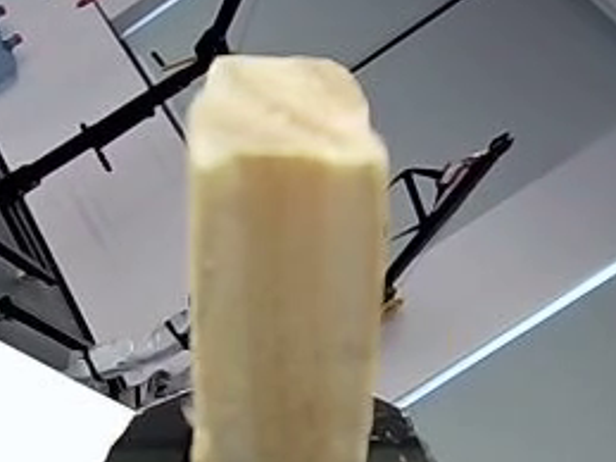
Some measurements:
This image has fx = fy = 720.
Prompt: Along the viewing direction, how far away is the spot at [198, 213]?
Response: 5.2 cm

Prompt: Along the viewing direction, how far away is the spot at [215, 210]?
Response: 5.1 cm

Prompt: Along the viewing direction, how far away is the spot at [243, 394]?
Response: 5.3 cm

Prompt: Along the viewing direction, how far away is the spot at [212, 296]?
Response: 5.2 cm

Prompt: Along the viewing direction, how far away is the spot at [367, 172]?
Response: 5.1 cm

